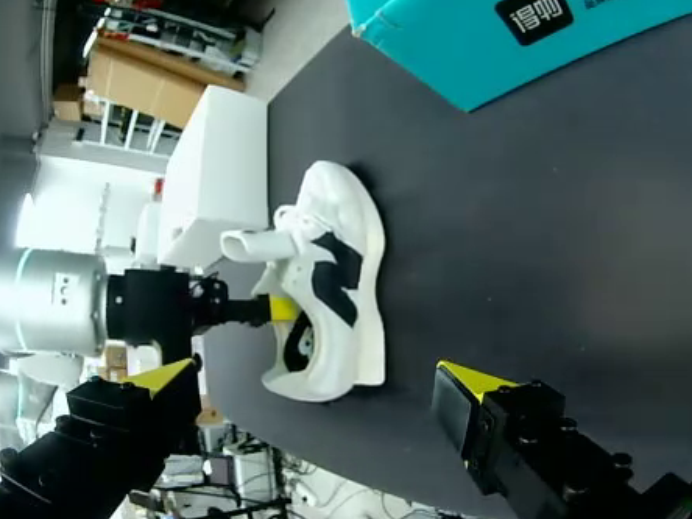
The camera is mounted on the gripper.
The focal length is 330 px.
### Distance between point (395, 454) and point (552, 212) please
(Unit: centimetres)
29.7 cm

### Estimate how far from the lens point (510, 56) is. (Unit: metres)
0.217 m

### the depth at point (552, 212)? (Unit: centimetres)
23.5 cm

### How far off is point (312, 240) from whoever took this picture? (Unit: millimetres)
353 mm

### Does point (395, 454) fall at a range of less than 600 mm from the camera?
yes

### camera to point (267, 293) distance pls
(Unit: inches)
12.8 in

